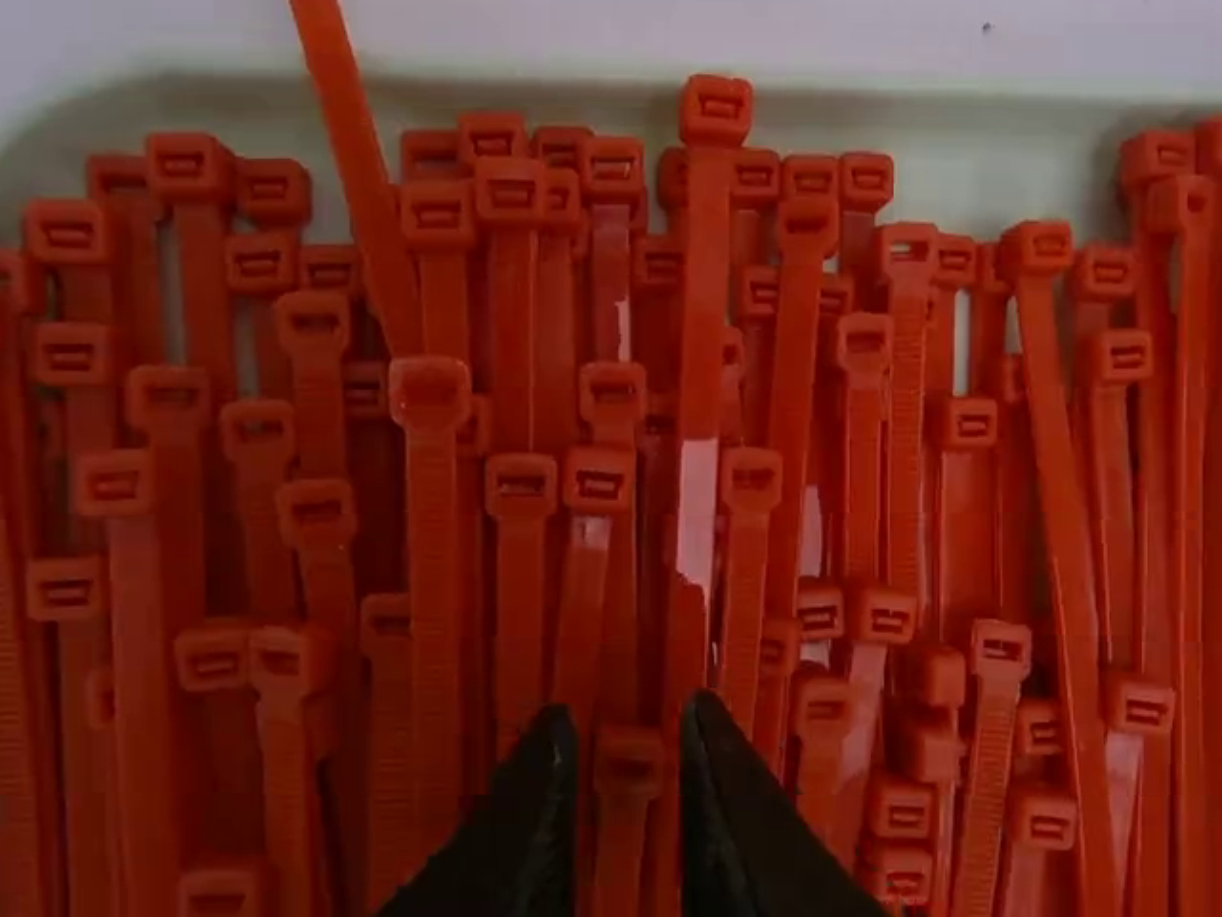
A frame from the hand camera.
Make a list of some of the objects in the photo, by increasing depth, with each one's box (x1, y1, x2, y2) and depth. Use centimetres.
- red cable tie: [390, 357, 472, 875]; 8.9 cm
- red cable tie: [250, 623, 338, 917]; 9.4 cm
- red cable tie: [275, 478, 367, 911]; 9.7 cm
- red cable tie: [290, 0, 422, 357]; 9.7 cm
- red cable tie: [361, 594, 414, 909]; 9.8 cm
- red cable tie: [220, 399, 300, 625]; 9.8 cm
- red cable tie: [485, 453, 558, 760]; 9.9 cm
- red cable tie: [592, 726, 664, 917]; 10.0 cm
- red cable tie: [273, 290, 351, 478]; 10.1 cm
- red cable tie: [86, 153, 166, 365]; 10.1 cm
- red cable tie: [225, 231, 298, 399]; 10.2 cm
- red cable tie: [235, 159, 313, 235]; 10.4 cm
- red cable tie: [718, 447, 781, 736]; 10.5 cm
- red cable tie: [579, 136, 645, 361]; 10.6 cm
- red cable tie: [997, 783, 1079, 917]; 11.1 cm
- red cable tie: [1001, 222, 1119, 915]; 11.3 cm
- red cable tie: [951, 619, 1031, 917]; 11.3 cm
- red cable tie: [1121, 130, 1209, 915]; 11.5 cm
- red cable tie: [922, 397, 999, 646]; 11.7 cm
- red cable tie: [838, 151, 894, 290]; 11.7 cm

